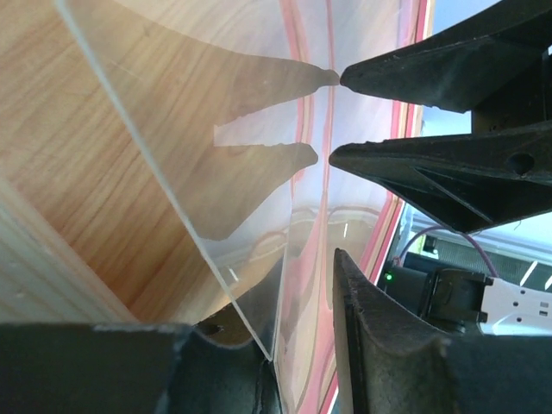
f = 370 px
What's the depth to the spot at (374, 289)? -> 9.7 centimeters
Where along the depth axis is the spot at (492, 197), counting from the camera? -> 15.7 centimeters
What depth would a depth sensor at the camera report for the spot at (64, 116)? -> 7.3 centimeters
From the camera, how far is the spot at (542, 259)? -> 75.6 centimeters
